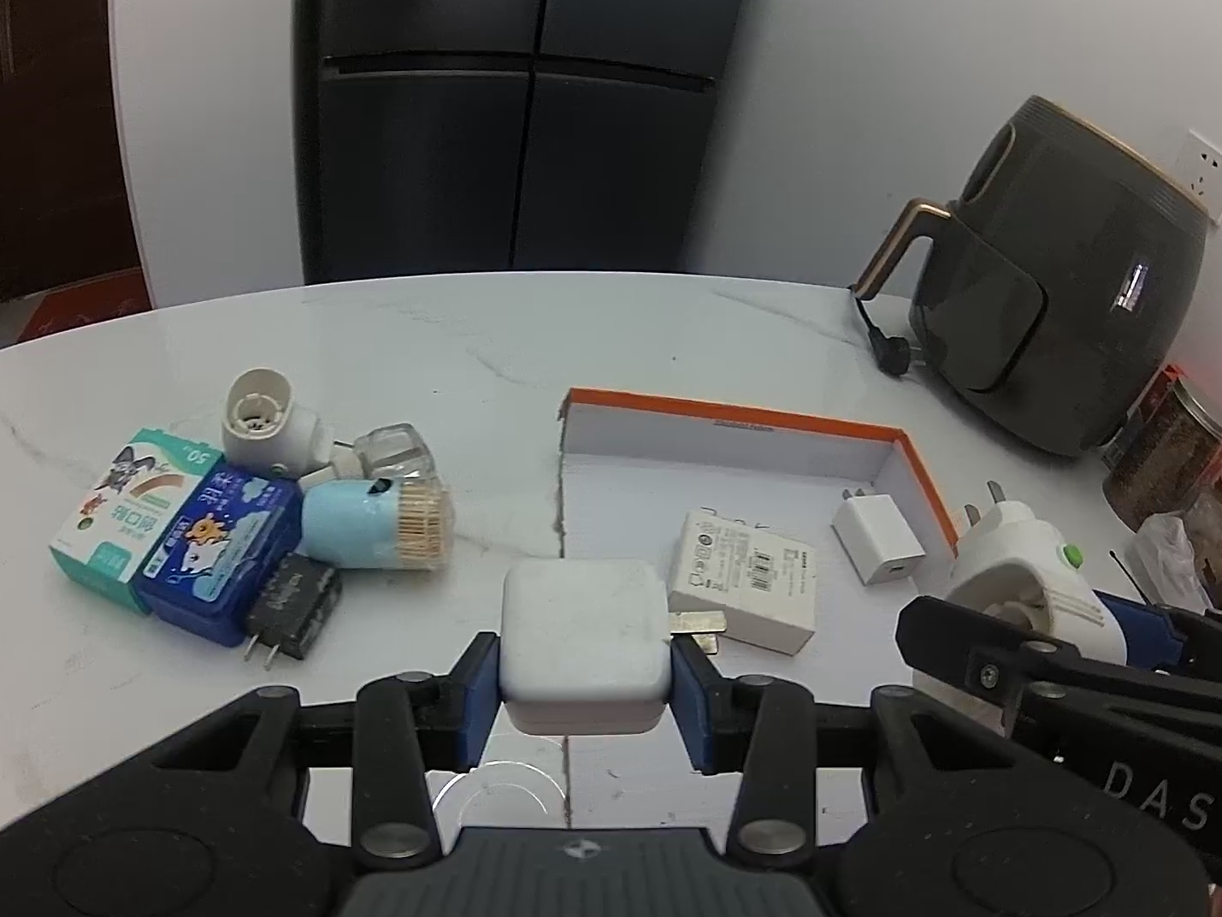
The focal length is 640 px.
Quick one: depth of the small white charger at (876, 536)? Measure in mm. Looking through the camera, the small white charger at (876, 536) is about 346 mm away.
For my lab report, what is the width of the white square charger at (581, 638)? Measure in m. To grasp the white square charger at (581, 638), the gripper must open about 0.038 m.
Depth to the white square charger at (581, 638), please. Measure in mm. The estimated depth of the white square charger at (581, 638) from the camera is 140 mm.
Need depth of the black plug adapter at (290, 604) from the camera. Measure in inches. The black plug adapter at (290, 604) is at a depth of 10.6 in.
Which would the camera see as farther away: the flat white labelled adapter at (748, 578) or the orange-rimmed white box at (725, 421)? As for the flat white labelled adapter at (748, 578) and the orange-rimmed white box at (725, 421), the farther away is the orange-rimmed white box.
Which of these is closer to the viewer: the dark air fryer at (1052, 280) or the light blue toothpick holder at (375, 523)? Comparing the dark air fryer at (1052, 280) with the light blue toothpick holder at (375, 523), the nearer to the camera is the light blue toothpick holder.
